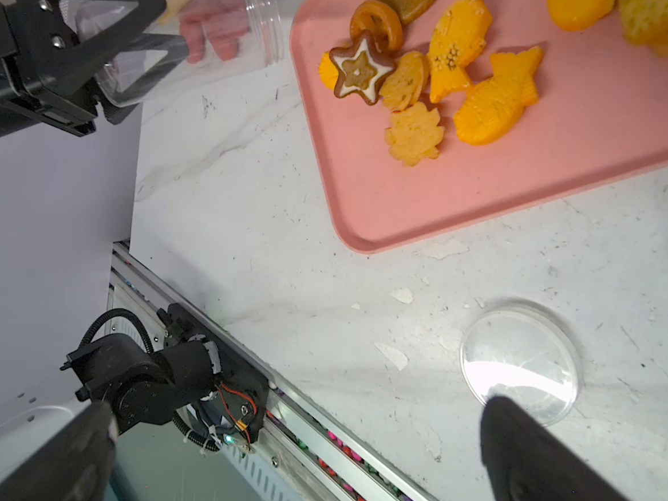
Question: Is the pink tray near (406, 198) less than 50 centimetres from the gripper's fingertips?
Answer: Yep.

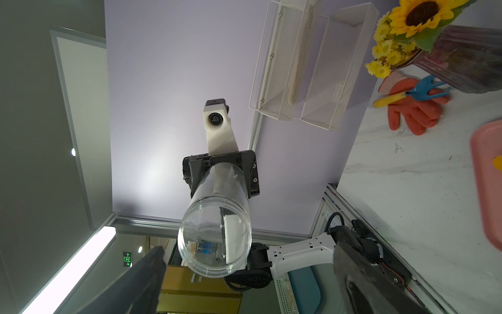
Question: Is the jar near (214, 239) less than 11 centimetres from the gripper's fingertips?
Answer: Yep.

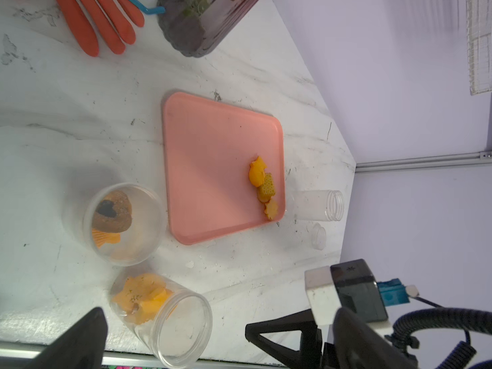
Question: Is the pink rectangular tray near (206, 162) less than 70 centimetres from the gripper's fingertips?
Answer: Yep.

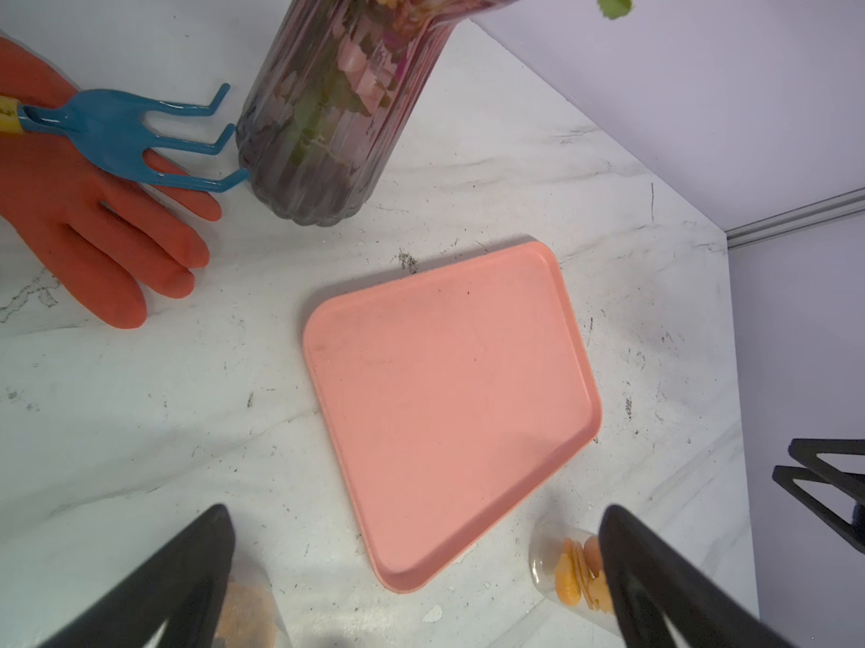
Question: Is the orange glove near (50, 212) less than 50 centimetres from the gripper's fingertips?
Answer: Yep.

